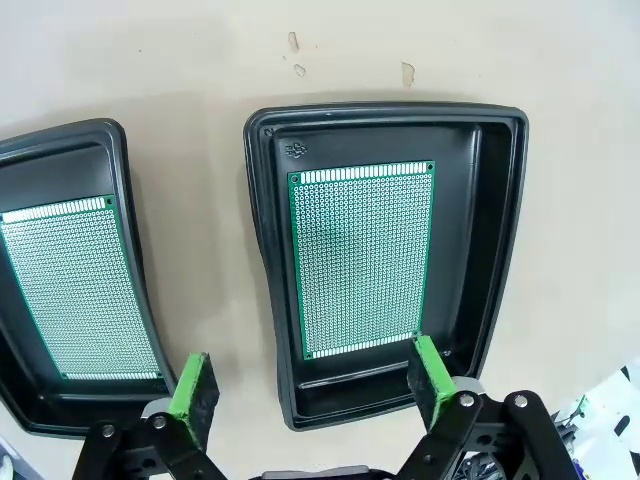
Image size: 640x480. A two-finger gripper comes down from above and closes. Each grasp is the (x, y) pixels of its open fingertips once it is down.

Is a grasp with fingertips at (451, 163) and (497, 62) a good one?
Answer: Yes

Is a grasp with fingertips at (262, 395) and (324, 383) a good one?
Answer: No

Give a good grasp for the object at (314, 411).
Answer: [[239, 312], [313, 297]]

